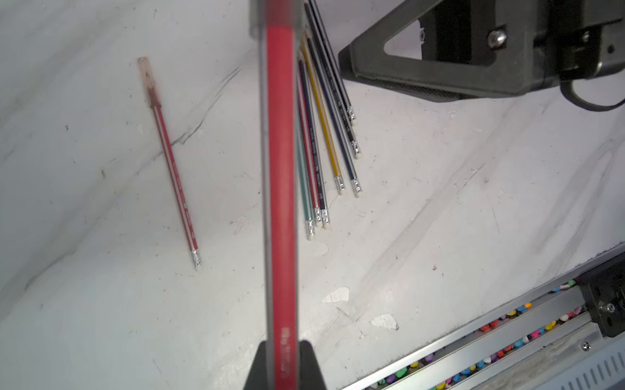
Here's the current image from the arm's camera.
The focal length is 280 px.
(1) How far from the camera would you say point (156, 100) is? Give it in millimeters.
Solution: 259
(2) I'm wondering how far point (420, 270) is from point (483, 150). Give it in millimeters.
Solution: 156
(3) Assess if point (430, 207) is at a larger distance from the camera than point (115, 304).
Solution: yes
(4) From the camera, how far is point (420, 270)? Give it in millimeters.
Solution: 312
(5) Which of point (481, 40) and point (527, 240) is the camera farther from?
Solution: point (527, 240)
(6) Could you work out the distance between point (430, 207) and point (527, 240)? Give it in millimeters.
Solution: 129
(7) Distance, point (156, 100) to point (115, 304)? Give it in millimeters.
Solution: 183
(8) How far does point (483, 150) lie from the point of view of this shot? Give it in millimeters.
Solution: 350
